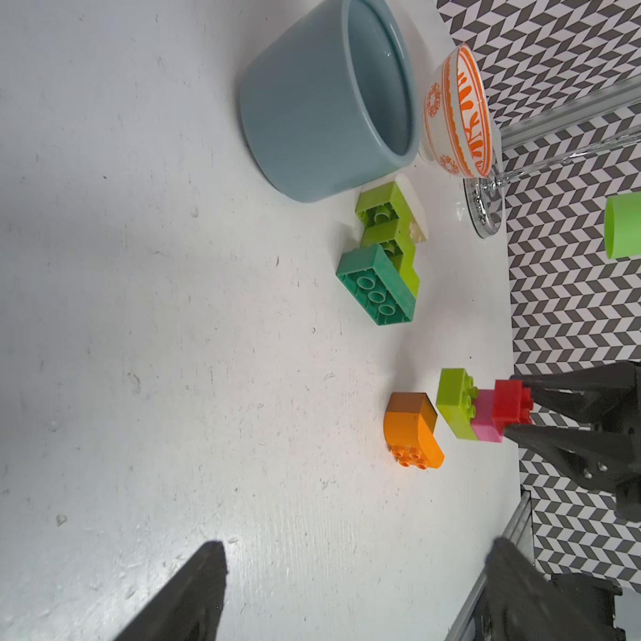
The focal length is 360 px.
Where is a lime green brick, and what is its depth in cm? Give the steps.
Position in the image: (455, 397)
Endpoints: (456, 437), (457, 368)
Span in the image = sqrt((457 - 456)^2 + (437 - 368)^2) = 69 px
Physical span ≈ 5.7 cm
Distance = focal length * physical span / span in the image = 360 * 5.7 / 69 = 29.7 cm
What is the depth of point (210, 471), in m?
0.17
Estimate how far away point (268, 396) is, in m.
0.20
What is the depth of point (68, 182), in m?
0.13
